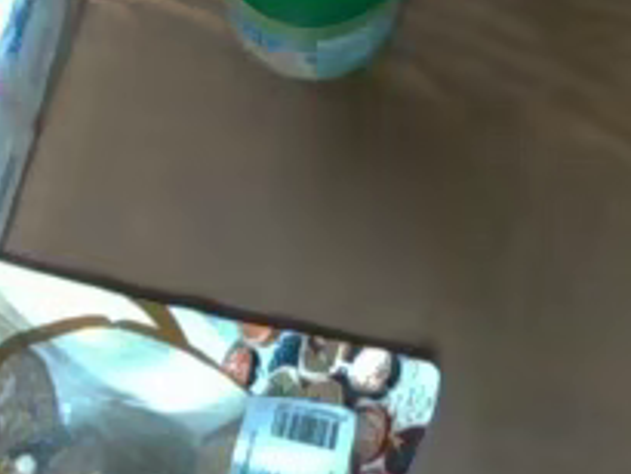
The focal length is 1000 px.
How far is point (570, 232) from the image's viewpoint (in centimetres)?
39.1

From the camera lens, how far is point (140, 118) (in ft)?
1.312

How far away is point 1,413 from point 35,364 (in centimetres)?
2.5

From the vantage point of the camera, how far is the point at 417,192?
1.293 ft

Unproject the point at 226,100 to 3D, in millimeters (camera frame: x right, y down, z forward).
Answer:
(-36, -55, 401)

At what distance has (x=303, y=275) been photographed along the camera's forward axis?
388mm

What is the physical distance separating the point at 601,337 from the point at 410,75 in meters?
0.126

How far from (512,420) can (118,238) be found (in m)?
0.167

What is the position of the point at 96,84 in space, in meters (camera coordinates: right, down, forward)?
(-0.089, -0.061, 0.403)

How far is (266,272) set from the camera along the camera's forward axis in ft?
1.273

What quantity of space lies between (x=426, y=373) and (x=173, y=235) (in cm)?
11.1

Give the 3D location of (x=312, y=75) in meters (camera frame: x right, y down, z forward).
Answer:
(-0.002, -0.062, 0.390)

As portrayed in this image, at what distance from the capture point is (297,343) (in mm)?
375

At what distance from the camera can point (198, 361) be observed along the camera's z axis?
1.216 feet

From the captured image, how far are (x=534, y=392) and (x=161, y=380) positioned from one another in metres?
0.140

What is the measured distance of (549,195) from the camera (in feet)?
1.292

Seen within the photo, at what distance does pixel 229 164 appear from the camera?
396mm

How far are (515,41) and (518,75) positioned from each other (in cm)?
1.4
